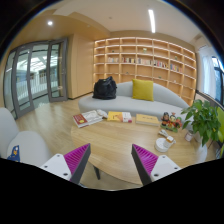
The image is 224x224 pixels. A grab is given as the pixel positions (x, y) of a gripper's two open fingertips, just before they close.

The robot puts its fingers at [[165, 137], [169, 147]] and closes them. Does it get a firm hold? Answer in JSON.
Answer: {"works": true}

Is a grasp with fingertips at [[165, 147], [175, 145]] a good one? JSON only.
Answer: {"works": false, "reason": "slips"}

